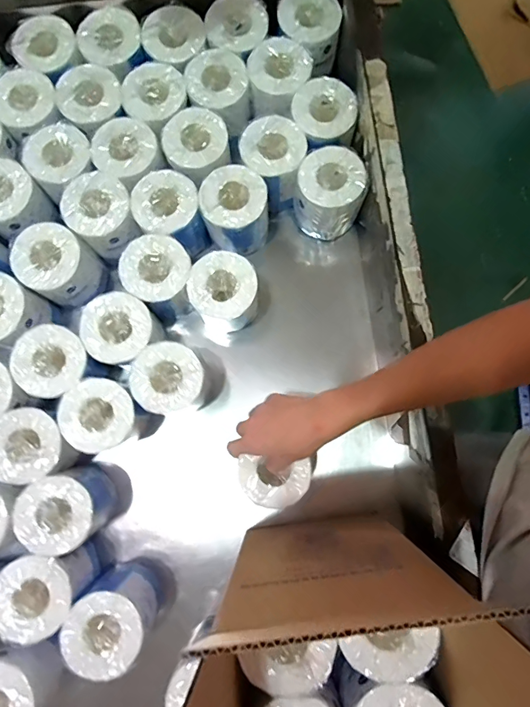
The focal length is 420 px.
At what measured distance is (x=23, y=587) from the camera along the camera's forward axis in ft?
1.680

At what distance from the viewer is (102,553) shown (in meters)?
0.621

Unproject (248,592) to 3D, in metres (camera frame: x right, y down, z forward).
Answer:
(-0.015, 0.217, 0.383)

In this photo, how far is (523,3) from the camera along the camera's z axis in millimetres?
1457

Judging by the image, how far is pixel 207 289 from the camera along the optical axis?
0.579 m

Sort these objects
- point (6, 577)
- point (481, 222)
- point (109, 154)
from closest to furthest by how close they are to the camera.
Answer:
point (6, 577)
point (109, 154)
point (481, 222)

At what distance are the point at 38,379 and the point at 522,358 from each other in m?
0.550

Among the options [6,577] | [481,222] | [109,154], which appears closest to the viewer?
[6,577]

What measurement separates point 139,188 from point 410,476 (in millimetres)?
570

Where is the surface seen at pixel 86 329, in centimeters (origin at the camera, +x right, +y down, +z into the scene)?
(-24.0, -3.2, 56.8)

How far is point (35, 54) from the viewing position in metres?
0.645

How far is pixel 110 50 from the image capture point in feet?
2.075

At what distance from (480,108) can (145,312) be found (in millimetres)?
1507

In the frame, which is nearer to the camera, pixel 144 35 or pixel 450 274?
pixel 144 35

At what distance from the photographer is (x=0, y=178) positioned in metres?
0.595

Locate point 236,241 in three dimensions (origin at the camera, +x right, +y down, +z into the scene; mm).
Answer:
(-45, -177, 667)

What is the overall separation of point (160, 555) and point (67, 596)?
152mm

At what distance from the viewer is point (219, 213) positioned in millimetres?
598

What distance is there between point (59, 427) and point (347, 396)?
0.371 meters

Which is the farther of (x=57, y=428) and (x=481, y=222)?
(x=481, y=222)

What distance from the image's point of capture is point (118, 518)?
0.624m

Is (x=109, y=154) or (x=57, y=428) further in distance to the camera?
(x=109, y=154)

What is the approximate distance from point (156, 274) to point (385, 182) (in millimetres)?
328
